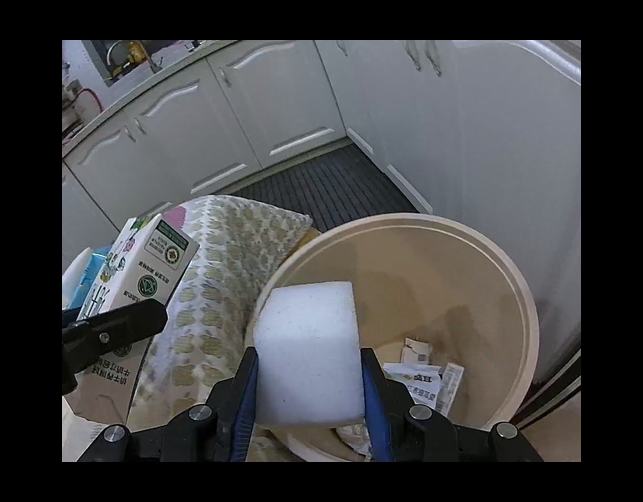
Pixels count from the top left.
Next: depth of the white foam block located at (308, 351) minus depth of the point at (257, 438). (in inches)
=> -2.8
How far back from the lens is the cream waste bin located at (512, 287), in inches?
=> 9.1
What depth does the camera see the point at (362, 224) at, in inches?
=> 13.2
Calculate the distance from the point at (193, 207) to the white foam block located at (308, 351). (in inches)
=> 12.2
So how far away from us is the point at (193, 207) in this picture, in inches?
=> 14.0
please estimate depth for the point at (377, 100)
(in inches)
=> 32.0
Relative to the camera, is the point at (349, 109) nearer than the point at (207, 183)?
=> yep
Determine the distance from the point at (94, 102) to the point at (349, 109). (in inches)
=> 64.3
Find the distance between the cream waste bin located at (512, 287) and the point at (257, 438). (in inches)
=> 9.9
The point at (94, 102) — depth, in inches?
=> 52.2
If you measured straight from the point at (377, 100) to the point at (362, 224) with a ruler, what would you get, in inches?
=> 25.8
